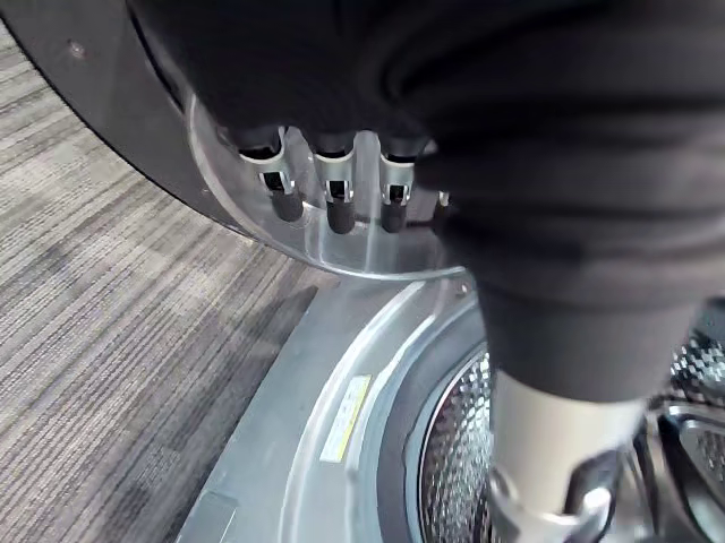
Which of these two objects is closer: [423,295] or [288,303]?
[423,295]

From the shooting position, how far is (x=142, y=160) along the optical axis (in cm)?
19.0

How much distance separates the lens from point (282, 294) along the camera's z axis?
632 millimetres

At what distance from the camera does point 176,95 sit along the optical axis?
14.6 cm

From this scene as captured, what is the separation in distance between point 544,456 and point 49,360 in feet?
1.712

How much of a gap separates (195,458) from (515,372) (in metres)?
0.533

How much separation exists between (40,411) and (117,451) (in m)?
0.094

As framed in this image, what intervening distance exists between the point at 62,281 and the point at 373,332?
38.8 cm

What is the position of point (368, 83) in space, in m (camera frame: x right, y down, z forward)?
(0.000, -0.038, 0.065)

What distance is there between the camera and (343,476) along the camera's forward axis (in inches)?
11.55

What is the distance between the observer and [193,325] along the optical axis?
1.668ft

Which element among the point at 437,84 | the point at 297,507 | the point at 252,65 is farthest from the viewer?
the point at 297,507

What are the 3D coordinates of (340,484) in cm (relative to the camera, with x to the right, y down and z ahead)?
(-2.5, 17.0, 29.1)

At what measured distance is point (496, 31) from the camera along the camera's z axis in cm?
4.1

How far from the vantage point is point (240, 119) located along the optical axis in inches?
3.56

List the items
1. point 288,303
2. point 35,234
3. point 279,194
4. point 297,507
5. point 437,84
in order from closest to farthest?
1. point 437,84
2. point 279,194
3. point 297,507
4. point 35,234
5. point 288,303

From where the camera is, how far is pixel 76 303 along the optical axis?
423 mm

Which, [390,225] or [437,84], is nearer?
[437,84]

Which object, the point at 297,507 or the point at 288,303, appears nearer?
the point at 297,507

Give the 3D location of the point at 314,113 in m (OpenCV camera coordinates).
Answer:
(-0.014, -0.042, 0.084)

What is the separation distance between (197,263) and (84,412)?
0.780 ft

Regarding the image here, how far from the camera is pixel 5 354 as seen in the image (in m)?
0.367

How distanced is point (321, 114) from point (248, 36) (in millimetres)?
23
